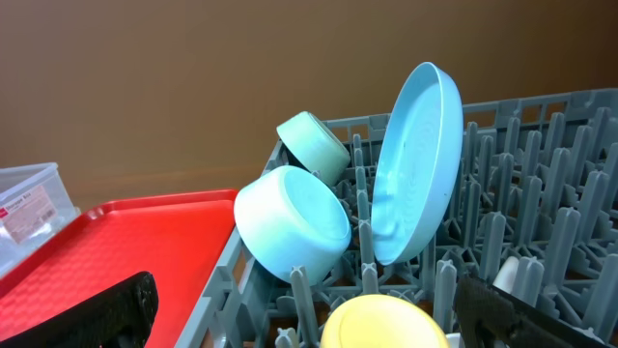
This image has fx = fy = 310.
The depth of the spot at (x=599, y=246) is 30.3 centimeters.
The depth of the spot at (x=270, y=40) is 53.8 centimeters.
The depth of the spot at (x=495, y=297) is 7.6 centimeters.
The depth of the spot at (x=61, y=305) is 36.2 centimeters.
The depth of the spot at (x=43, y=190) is 49.1 centimeters.
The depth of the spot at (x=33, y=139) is 69.2 centimeters.
